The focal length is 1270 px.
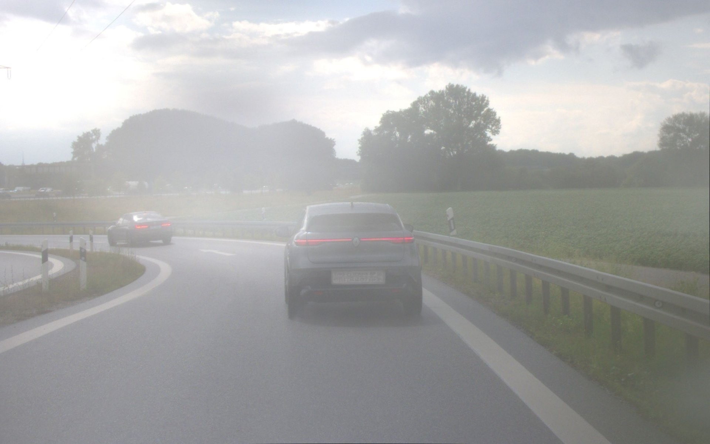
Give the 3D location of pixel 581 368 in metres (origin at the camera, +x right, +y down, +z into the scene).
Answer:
(2.10, 1.38, 11.63)

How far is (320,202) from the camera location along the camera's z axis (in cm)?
1546

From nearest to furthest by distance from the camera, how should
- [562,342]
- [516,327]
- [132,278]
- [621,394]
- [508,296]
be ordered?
[621,394] < [562,342] < [516,327] < [508,296] < [132,278]

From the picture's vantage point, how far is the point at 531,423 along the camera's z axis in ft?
28.4

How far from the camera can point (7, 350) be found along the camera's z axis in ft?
43.0

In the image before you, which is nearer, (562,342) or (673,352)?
(673,352)

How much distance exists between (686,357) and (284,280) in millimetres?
5629

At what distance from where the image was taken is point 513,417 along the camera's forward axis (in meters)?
8.90

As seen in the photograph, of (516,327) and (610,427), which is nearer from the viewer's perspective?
(610,427)

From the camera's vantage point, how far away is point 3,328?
16.1 metres

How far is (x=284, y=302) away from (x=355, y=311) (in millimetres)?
868

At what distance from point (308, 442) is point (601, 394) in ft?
9.17

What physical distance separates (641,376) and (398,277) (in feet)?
16.6

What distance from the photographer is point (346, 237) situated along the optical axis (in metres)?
15.4

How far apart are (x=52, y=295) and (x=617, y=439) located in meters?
16.0

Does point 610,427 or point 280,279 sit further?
point 280,279

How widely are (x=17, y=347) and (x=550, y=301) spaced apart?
809 cm

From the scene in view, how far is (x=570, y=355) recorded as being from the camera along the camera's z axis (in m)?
12.2

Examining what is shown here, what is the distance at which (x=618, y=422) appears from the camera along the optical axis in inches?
341

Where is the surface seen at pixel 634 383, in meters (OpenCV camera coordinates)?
(2.32, 1.36, 10.44)

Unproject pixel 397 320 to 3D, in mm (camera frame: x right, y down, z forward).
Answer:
(549, 1247, 15399)

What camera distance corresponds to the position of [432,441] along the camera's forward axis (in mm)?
8031

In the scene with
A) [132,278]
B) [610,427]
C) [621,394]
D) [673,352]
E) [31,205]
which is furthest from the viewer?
[132,278]
